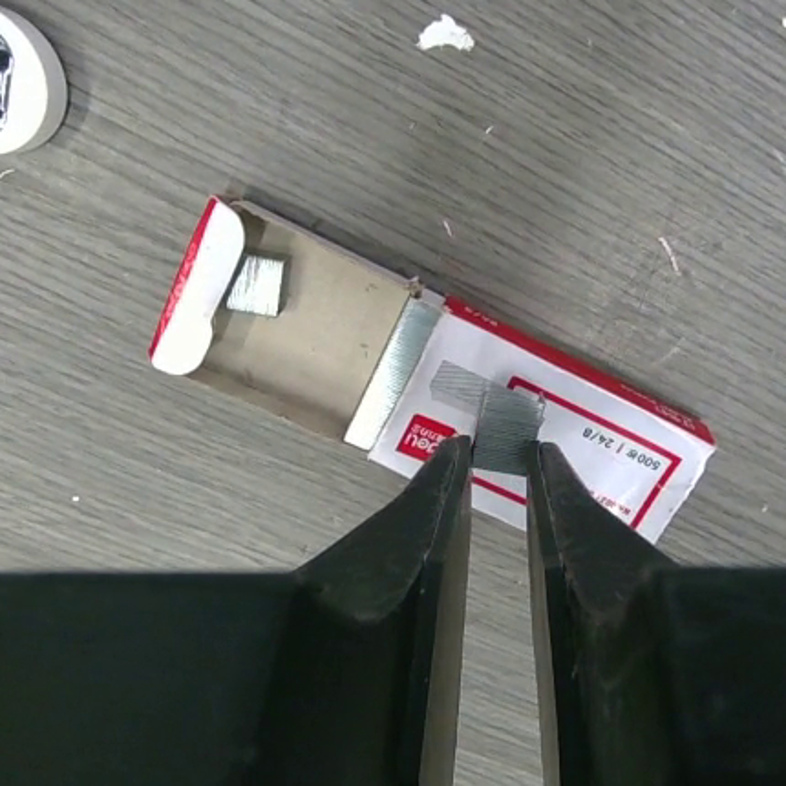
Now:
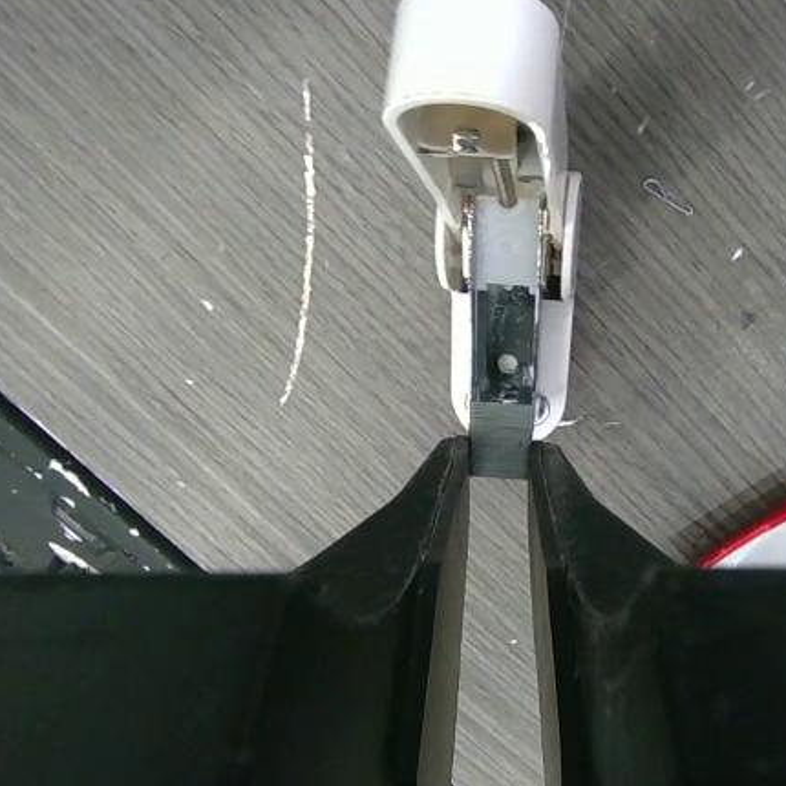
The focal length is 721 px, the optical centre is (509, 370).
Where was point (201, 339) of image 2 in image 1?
out of view
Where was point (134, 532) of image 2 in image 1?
out of view
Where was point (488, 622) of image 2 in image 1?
[36, 487]
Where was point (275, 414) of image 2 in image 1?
out of view
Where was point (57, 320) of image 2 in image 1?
out of view
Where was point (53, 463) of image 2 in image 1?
out of view
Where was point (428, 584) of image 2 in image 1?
on the gripper
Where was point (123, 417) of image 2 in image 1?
out of view
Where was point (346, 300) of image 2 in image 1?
out of view
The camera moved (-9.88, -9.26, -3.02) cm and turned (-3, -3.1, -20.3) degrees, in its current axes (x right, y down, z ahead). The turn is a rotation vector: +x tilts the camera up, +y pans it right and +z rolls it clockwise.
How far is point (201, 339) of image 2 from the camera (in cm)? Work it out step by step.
In image 1: out of view, so can't triangulate
Depth: about 18.4 cm
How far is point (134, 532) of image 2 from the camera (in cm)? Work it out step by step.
In image 1: out of view, so can't triangulate
Depth: about 21.1 cm
